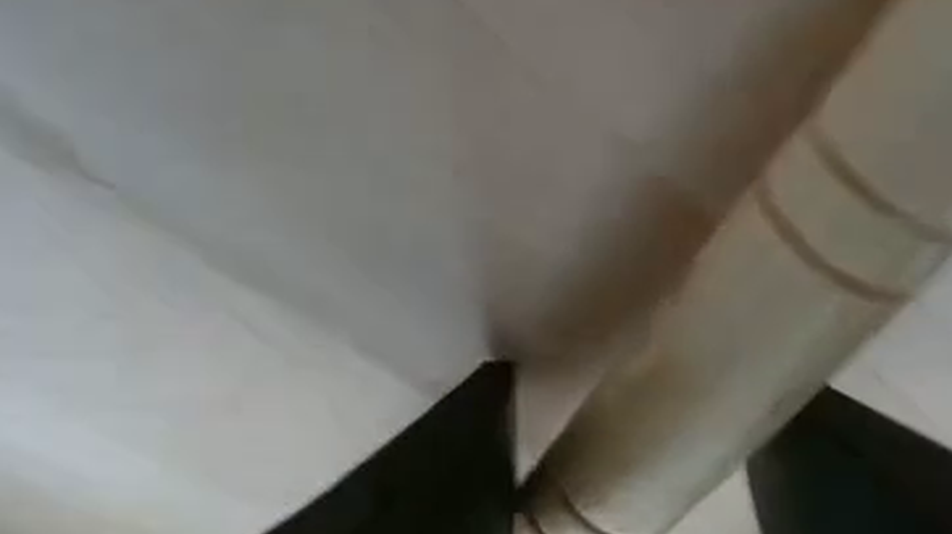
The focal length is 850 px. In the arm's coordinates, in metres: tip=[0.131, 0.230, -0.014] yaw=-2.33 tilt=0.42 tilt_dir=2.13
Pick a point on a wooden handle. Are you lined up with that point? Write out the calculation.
Wooden handle: pixel (827, 269)
Going straight down, the gripper lands at: (621, 385)
Offset right in the image ≈ 0.016 m
Offset up in the image ≈ 0.040 m
Image right, in the arm's axes = (cos(yaw), sin(yaw)) = (cos(-2.33), sin(-2.33)) = (-0.688, -0.725)
Image up, in the arm's axes = (-sin(yaw), cos(yaw)) = (0.725, -0.688)
Move = offset right × image right + offset up × image up = 0.016 × (-0.688, -0.725) + 0.040 × (0.725, -0.688) = (0.018, -0.039) m
Goal = tip + move = (0.131, 0.230) + (0.018, -0.039) = (0.149, 0.191) m
Length of the move = √(0.018² + (-0.039)²) = 0.043 m
Lined up (within 0.02 m)? 0.043 ≥ 0.02, so no
